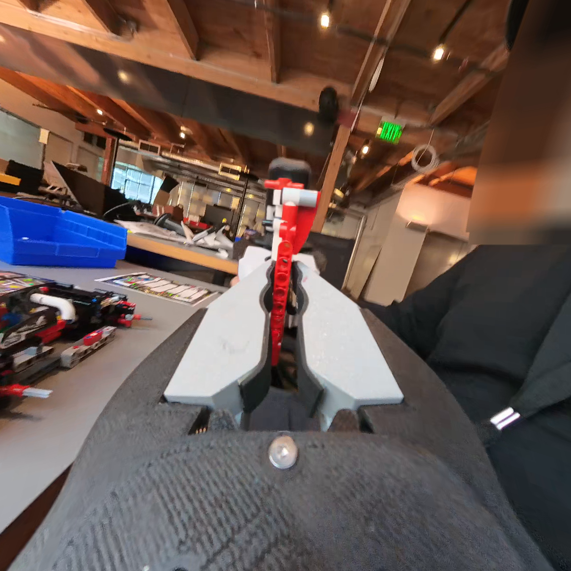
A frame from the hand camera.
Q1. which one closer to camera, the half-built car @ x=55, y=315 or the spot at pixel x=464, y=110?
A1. The closer one is the half-built car @ x=55, y=315.

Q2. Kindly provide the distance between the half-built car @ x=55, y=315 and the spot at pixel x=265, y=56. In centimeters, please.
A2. Around 467.7 centimeters, point to point.

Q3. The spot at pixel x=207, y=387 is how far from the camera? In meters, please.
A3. Somewhere near 0.067 meters.

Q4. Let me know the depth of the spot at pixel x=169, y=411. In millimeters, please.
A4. About 61 millimeters.

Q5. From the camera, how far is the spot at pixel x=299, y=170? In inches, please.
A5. Depth: 9.5 inches.

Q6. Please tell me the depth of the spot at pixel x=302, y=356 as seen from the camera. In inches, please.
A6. The camera is 2.9 inches from the spot at pixel x=302, y=356.

